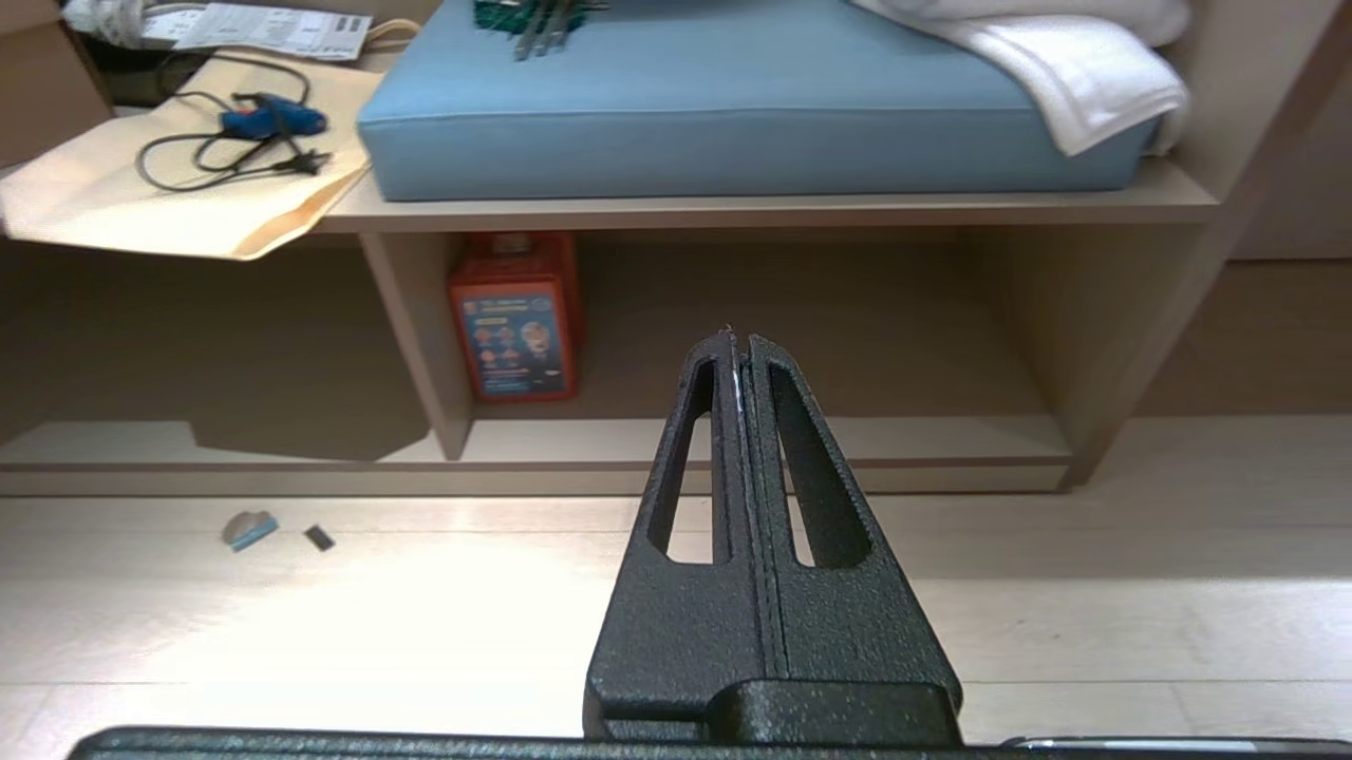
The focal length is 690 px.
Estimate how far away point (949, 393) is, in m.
0.932
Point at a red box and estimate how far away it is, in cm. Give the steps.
Location: (509, 299)
Opposite edges: (457, 333), (569, 321)
Size in the image = √((569 − 457)² + (333 − 321)²) = 113 px
Actual size ≈ 14.1 cm
Depth = focal length × actual size ÷ size in the image = 690 × 14.1 ÷ 113 = 86.1 cm
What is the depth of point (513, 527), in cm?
87.4
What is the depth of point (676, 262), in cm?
115.6
